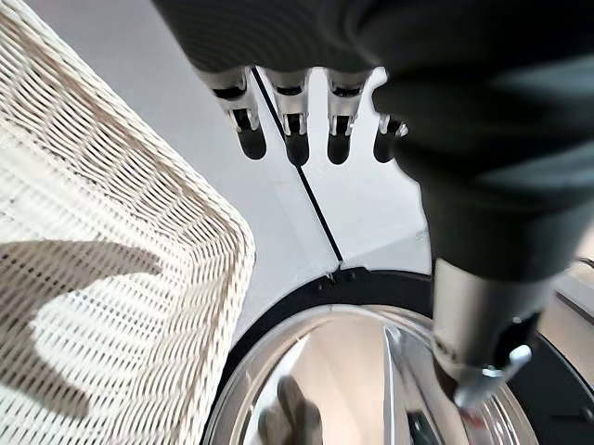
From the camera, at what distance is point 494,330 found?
72 millimetres

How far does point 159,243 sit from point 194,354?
0.13 meters

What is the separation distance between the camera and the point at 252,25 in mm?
68

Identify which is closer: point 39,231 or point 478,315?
point 478,315

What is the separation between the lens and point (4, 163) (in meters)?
0.23

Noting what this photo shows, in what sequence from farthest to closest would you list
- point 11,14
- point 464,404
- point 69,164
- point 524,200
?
point 69,164
point 11,14
point 464,404
point 524,200

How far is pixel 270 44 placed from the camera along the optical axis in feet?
0.24

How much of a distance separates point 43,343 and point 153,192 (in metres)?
0.15

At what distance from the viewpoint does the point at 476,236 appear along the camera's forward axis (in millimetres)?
62

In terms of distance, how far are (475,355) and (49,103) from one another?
0.32 m

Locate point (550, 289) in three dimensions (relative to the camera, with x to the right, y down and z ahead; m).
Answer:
(0.055, 0.011, 0.065)

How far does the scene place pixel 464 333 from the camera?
0.08 m

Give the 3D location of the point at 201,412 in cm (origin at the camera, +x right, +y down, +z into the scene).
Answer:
(-7.9, 13.4, 22.7)

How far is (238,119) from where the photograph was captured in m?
0.14

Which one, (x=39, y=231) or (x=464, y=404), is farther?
(x=39, y=231)

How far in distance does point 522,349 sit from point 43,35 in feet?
1.08

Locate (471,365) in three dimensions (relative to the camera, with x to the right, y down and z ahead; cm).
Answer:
(4.6, 3.5, 8.1)

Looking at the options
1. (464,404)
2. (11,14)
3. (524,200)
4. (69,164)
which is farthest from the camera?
(69,164)

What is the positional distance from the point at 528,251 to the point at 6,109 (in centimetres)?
34.6

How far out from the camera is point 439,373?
0.09 m

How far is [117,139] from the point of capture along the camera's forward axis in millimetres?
254

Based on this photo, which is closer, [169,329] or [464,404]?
[464,404]

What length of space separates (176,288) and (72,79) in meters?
0.20
